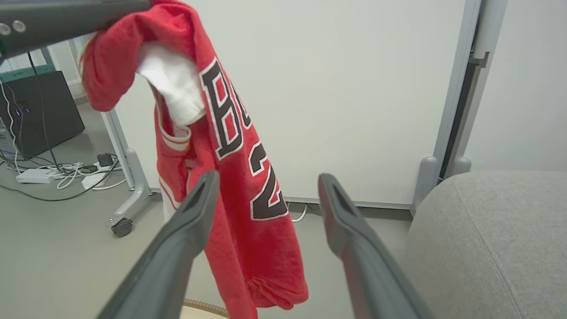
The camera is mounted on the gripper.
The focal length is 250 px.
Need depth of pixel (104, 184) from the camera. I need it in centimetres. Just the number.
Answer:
111.1
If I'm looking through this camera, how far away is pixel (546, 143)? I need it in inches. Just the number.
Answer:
24.0
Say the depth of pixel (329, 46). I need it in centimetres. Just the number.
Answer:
60.0
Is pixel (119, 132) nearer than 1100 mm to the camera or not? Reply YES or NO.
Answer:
YES.
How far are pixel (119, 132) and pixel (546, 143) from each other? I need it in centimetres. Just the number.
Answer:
122.0
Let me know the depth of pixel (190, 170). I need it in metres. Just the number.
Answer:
0.174
